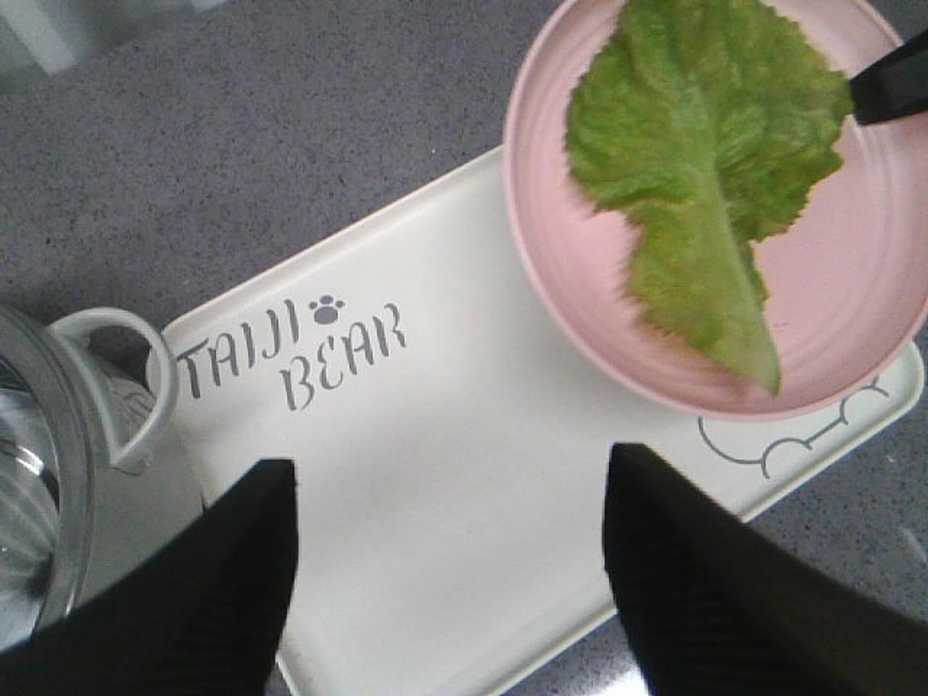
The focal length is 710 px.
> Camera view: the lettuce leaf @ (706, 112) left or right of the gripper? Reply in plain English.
With respect to the fingers, the lettuce leaf @ (706, 112) is located on the right.
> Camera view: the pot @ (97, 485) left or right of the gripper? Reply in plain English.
With respect to the fingers, the pot @ (97, 485) is located on the left.
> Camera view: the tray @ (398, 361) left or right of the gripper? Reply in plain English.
With respect to the fingers, the tray @ (398, 361) is located on the left.
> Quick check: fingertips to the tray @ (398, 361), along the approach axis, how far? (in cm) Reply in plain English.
The fingertips would draw level with the tray @ (398, 361) after a forward move of 27.4 centimetres.
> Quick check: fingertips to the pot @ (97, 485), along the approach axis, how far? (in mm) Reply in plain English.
Along the tool axis, the pot @ (97, 485) sits beyond the tool tip by 128 millimetres.
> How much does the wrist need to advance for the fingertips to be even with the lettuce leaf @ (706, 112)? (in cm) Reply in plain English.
The approach-axis offset between the TCP and the lettuce leaf @ (706, 112) is 21.7 centimetres.
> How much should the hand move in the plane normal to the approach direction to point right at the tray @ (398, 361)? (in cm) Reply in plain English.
In the gripper frame, pointing the fingers straight at the tray @ (398, 361) calls for a shift of 2.4 centimetres left and 10.5 centimetres down.
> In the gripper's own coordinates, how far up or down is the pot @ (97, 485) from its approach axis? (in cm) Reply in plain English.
The up/down offset of the pot @ (97, 485) from the tool axis, in the tool frame, is 8.5 centimetres down.
